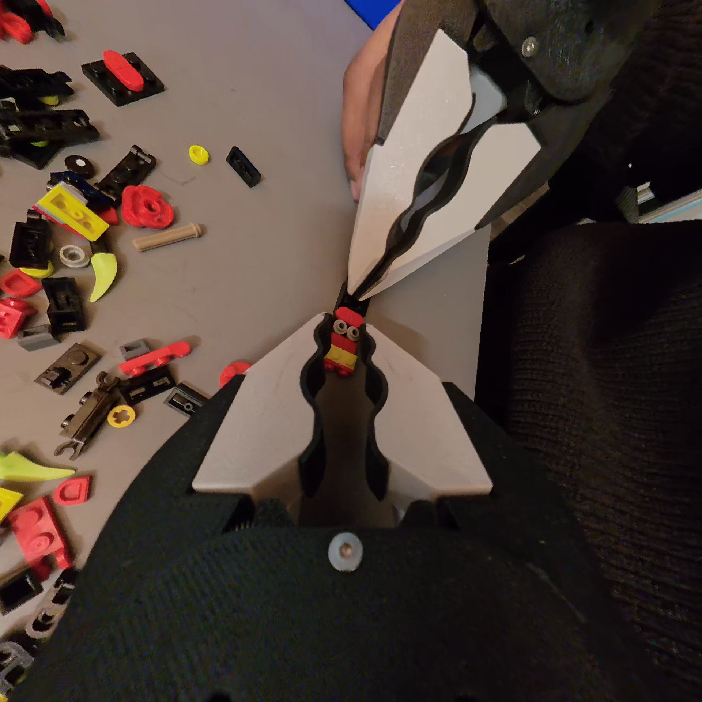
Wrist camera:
Q1. Let me check the distance from the surface at [306, 233] to the surface at [245, 3]. A rough figure will do. Reply in plain English.
A1. About 14cm apart.

Q2. the depth at the surface at [31, 391]? A rough figure will do. Reply in plain English.
A2. The depth is 9cm.

Q3. does the surface at [523, 156] sit further than 30cm away from the lens
Return a boolean.
A3. false

